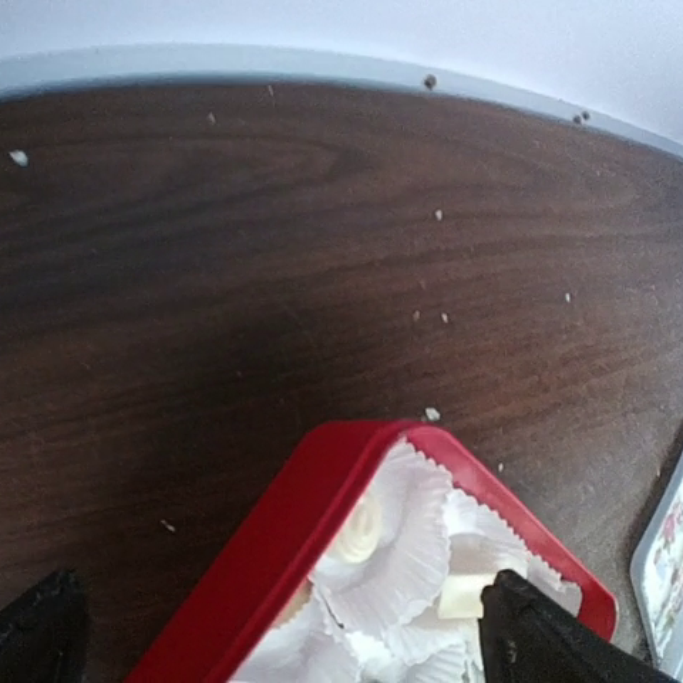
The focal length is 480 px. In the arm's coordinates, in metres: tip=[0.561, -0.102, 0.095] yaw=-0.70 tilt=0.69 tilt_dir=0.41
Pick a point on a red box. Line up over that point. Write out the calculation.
Red box: at (279, 541)
Where the gripper would land: (226, 550)
Gap right in the image ≈ 0.013 m
Gap up in the image ≈ 0.005 m
Image right, in the arm's axes = (cos(yaw), sin(yaw)) = (cos(-0.70), sin(-0.70)) = (0.765, -0.644)
Image up, in the arm's axes = (-sin(yaw), cos(yaw)) = (0.644, 0.765)
Move = gap right · image right + gap up · image up = 0.013 · (0.765, -0.644) + 0.005 · (0.644, 0.765) = (0.013, -0.005) m
Target = tip + move = (0.561, -0.102) + (0.013, -0.005) = (0.574, -0.107) m
Distance to move = √(0.013² + (-0.005)²) = 0.014 m
Already lined up (within 0.02 m)? 0.014 < 0.02, so yes
